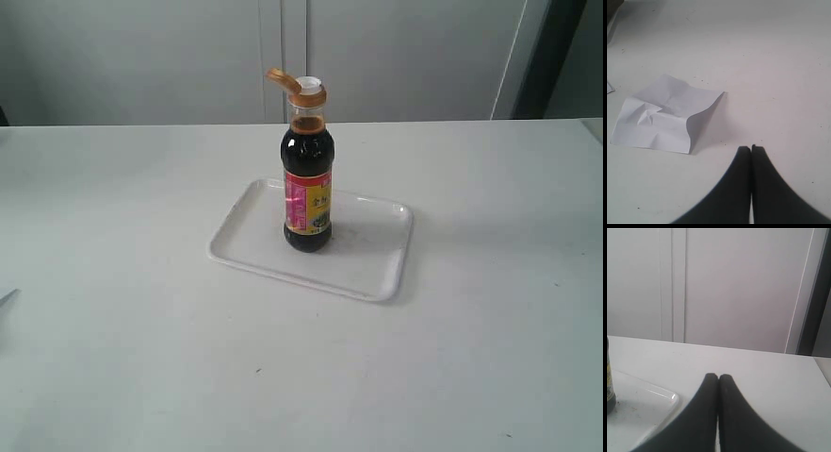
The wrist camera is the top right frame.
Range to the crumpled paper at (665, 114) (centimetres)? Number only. 28.2
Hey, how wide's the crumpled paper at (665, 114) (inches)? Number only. 4.2
